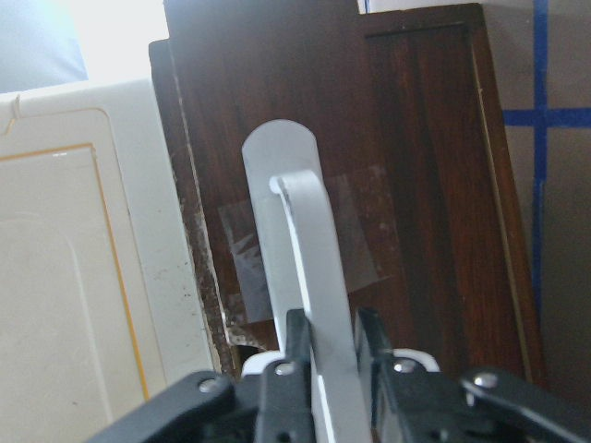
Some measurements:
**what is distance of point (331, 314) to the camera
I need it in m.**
0.141

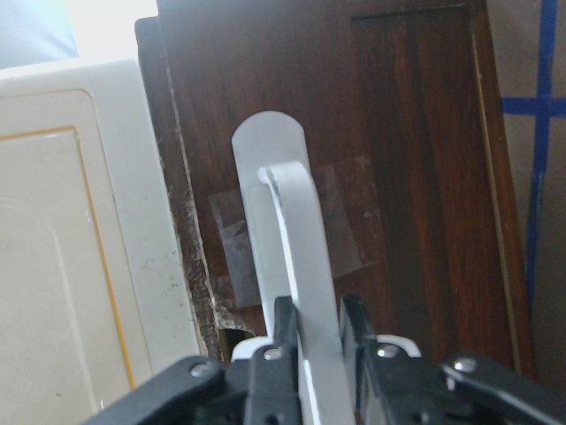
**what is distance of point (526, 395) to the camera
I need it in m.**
0.090

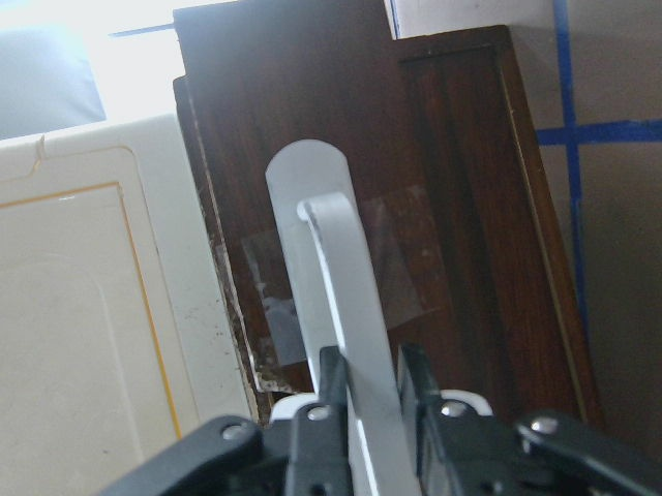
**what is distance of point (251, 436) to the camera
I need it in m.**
0.104

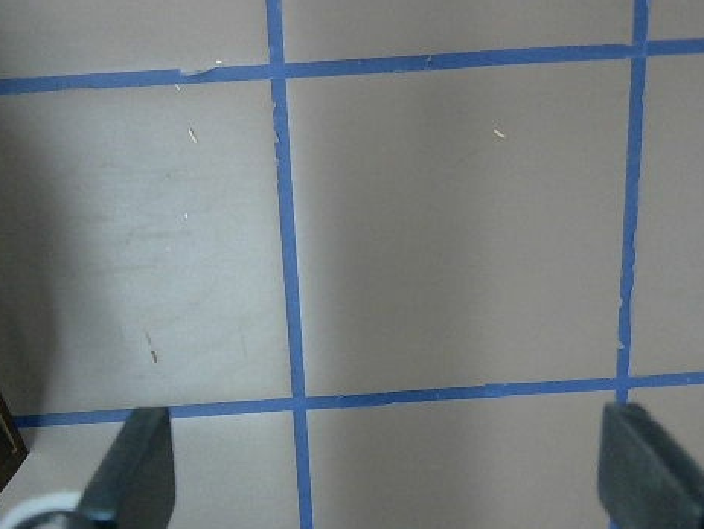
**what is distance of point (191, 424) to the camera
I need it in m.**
0.522

